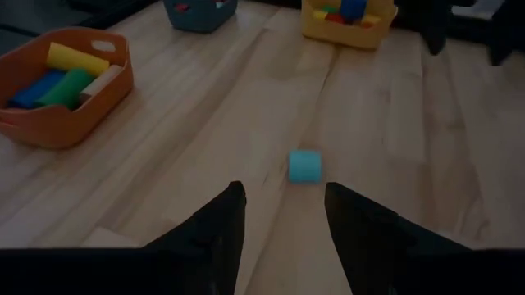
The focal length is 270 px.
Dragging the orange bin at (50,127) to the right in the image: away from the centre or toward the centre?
toward the centre

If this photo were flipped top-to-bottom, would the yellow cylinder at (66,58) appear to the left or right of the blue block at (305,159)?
left

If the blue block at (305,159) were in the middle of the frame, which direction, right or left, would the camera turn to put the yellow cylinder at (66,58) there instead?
left

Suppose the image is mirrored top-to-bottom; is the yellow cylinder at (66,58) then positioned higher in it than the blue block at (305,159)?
no

